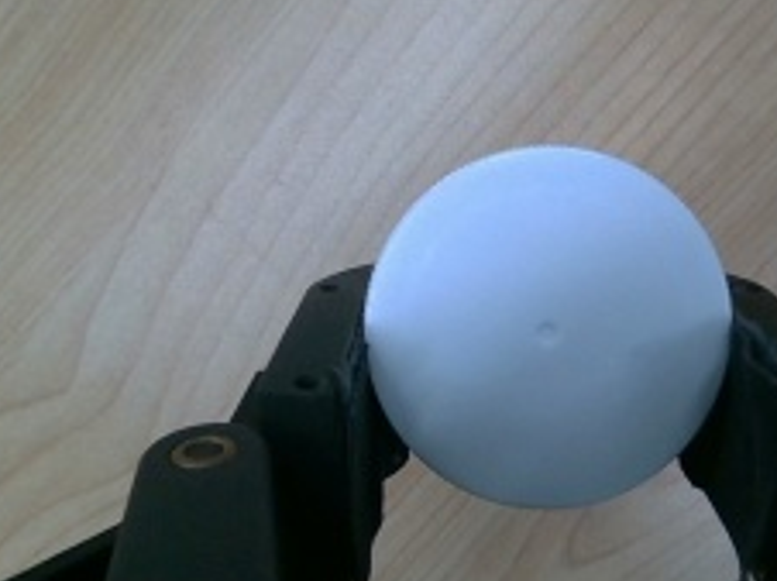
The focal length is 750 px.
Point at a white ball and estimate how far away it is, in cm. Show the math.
Pixel: (548, 348)
Edge pixels: (366, 326), (730, 326)
Apparent span = 730 - 366 = 364 px
Real span ≈ 4.4 cm
Distance from the camera = focal length * real span / apparent span = 750 * 4.4 / 364 = 9.1 cm
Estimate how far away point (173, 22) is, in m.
0.165
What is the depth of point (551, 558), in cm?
17.4
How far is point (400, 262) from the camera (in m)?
0.089
